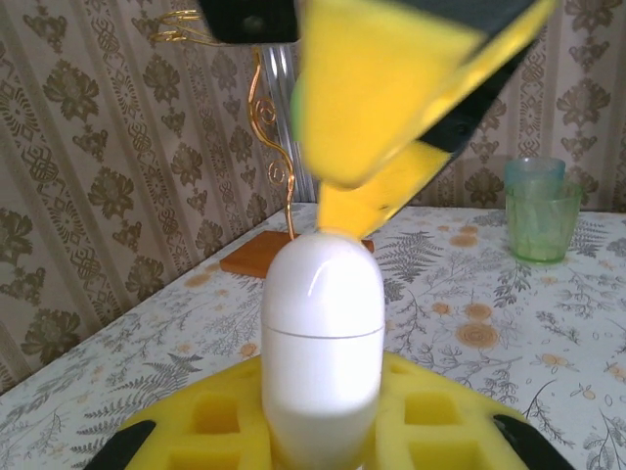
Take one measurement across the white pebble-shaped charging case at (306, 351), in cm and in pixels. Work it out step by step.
Actual span ≈ 2.0 cm
Edges: (261, 351), (382, 351)
Span in the image = 382 − 261 = 121 px
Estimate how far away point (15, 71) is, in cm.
42.5
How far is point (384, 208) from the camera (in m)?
0.157
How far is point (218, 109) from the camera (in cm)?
69.1
